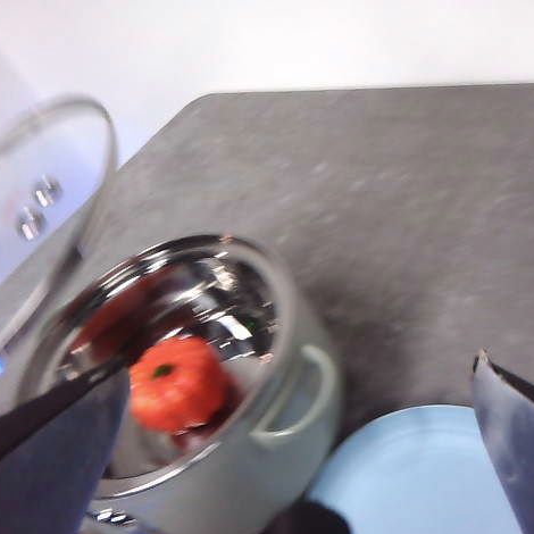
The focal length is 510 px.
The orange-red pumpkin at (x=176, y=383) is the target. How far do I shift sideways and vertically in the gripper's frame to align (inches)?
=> Left by 3.8in, then down by 6.0in.
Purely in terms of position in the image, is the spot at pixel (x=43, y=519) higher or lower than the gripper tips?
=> Lower.
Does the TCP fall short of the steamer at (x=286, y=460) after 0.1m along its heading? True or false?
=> True.
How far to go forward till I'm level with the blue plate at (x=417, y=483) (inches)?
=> About 7.4in.
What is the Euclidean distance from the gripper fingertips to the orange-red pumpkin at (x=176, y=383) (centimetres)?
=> About 28.8cm.
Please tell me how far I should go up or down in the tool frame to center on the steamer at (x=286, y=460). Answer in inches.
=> Down by 7.1in.
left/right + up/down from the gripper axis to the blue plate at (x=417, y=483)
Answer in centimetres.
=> Right by 8.8cm, then down by 21.7cm.
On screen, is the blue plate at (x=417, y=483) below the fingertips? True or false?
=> True.
